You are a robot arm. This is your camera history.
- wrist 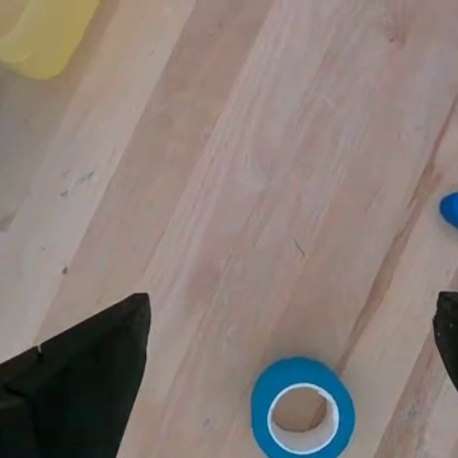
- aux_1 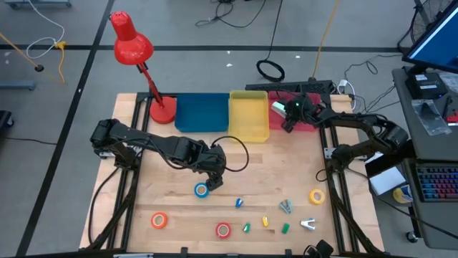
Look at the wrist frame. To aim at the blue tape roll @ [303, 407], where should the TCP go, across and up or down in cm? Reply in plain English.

Needs 2.4 cm to the right and 14.0 cm down to point at the blue tape roll @ [303, 407].

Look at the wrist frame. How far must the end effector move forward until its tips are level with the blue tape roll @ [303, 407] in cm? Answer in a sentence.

The blue tape roll @ [303, 407] is 11.4 cm ahead.

